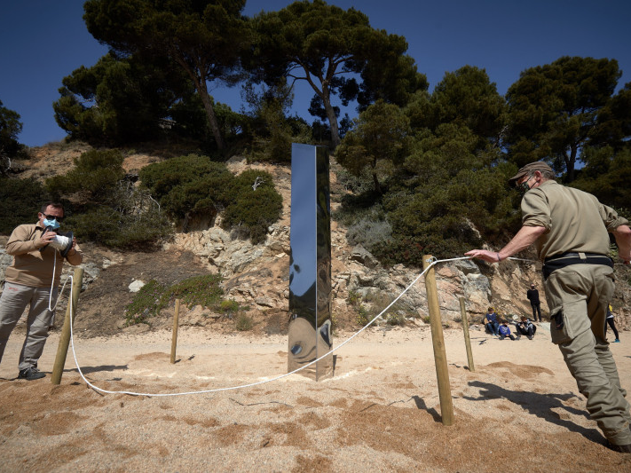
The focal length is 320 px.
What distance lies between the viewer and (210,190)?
13846 mm

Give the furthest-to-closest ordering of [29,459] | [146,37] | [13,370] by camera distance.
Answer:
[146,37]
[13,370]
[29,459]

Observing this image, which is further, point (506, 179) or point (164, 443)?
point (506, 179)

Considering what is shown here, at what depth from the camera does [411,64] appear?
21.2m

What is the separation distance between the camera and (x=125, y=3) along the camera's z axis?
1628cm

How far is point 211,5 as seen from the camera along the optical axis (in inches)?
662

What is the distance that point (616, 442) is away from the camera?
1.91 metres

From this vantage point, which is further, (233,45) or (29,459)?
(233,45)

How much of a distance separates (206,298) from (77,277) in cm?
656

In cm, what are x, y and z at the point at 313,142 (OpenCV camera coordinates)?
(-14, -605, 2041)

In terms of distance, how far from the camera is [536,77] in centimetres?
1753

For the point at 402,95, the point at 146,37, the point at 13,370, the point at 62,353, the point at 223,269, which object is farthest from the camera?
the point at 402,95

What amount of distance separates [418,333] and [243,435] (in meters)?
7.57

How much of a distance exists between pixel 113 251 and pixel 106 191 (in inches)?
149

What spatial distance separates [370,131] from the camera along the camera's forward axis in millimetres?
14175

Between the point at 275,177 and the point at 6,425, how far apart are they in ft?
48.3

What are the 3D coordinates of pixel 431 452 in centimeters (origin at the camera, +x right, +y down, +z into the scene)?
(69, 129, 192)

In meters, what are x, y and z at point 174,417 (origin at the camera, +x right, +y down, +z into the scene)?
(-1.04, 1.34, 2.31)

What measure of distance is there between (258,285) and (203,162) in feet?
28.8

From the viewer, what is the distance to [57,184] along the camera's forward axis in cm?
1366

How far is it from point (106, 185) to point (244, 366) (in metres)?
13.5

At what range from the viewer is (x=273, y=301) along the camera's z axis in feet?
31.1
